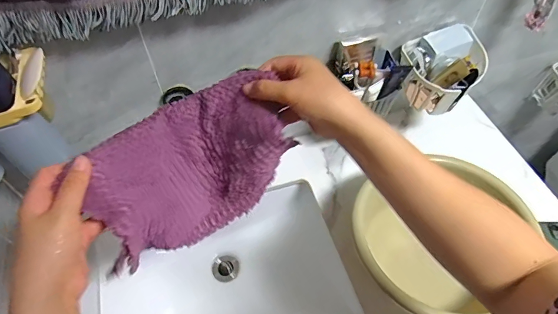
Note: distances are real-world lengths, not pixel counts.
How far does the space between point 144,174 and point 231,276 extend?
50.4 centimetres

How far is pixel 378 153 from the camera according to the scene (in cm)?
35.7

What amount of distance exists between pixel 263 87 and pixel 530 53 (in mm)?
831

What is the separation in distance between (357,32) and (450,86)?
0.625 feet

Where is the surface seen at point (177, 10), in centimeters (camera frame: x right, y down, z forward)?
(-12.8, -18.4, 47.2)

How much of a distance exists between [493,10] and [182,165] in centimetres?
65.5

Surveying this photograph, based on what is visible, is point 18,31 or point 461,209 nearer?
point 461,209

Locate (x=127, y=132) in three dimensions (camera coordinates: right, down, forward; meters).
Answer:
(-0.151, -0.024, 0.370)

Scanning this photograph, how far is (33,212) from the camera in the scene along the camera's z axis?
0.290m

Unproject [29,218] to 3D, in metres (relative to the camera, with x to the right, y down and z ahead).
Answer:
(-0.194, 0.048, 0.285)

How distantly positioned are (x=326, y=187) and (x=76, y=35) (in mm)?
502

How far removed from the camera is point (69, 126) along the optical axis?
602 mm

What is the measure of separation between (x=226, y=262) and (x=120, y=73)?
0.449 metres

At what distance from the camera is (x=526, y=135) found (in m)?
1.375

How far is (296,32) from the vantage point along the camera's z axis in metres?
0.608

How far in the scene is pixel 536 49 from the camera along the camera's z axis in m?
0.899

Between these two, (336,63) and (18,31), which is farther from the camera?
(336,63)

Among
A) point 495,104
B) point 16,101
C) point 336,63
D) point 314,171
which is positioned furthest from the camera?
point 495,104

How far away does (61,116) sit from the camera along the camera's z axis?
1.908 feet

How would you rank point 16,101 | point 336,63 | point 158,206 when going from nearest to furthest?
1. point 158,206
2. point 16,101
3. point 336,63

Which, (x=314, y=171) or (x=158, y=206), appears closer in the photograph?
(x=158, y=206)

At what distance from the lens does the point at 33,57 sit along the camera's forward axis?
461 mm

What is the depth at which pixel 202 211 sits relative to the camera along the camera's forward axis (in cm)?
46.3
